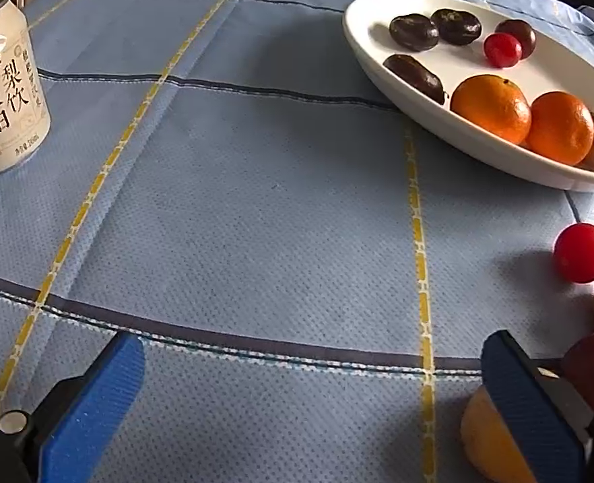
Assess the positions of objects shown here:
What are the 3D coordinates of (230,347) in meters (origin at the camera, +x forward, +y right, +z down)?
(0.148, -0.024, 0.039)

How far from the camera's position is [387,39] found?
29.3cm

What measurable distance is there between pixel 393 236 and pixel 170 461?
13.4cm

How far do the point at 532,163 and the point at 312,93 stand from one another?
0.464ft

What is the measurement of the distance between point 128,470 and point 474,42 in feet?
1.31

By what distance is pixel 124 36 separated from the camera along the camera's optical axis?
0.931 feet

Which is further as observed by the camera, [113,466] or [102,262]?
[102,262]

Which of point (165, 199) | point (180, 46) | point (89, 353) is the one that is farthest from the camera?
point (180, 46)

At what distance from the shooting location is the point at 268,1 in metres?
0.35

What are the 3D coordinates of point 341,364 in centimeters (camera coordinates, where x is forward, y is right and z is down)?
(14.9, 1.6, 4.6)

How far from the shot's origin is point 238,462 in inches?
4.78

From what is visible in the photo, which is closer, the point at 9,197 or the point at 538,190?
the point at 9,197

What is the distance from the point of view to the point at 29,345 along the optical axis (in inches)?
5.35

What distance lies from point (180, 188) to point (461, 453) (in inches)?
6.59

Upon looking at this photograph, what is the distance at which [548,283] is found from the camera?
178 mm

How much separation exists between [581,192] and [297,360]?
0.695ft

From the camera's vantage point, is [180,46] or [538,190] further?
[180,46]

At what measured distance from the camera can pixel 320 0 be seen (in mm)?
366

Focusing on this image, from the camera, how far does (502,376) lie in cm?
9.4

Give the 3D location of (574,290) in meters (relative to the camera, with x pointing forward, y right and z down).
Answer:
(0.177, 0.142, 0.027)

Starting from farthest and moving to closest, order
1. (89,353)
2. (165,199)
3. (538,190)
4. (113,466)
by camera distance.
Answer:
(538,190) → (165,199) → (89,353) → (113,466)

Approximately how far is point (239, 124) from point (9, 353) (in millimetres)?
168

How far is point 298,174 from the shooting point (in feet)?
0.68
